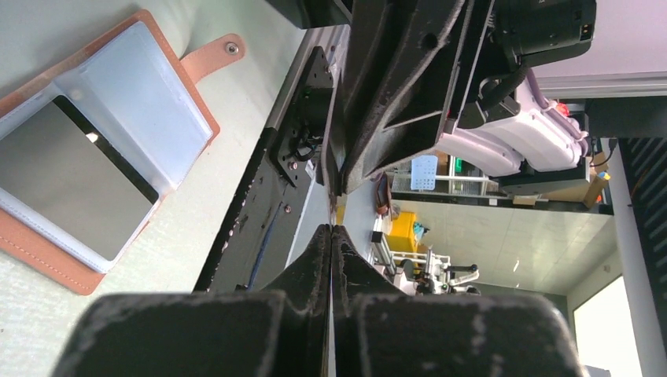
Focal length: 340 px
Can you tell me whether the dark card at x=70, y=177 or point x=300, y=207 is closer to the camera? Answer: The dark card at x=70, y=177
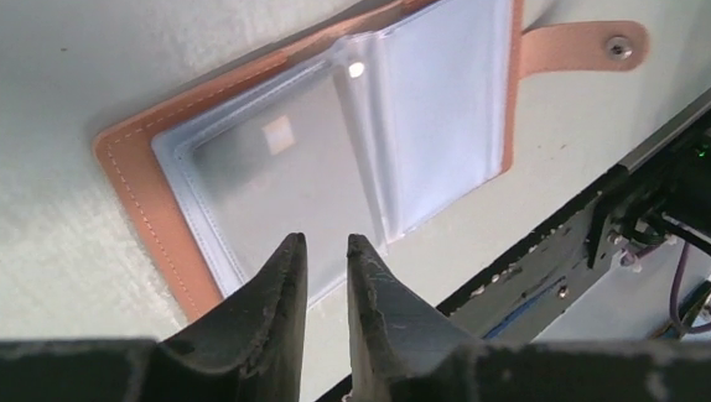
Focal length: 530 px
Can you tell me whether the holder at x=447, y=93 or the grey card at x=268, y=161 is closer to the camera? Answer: The grey card
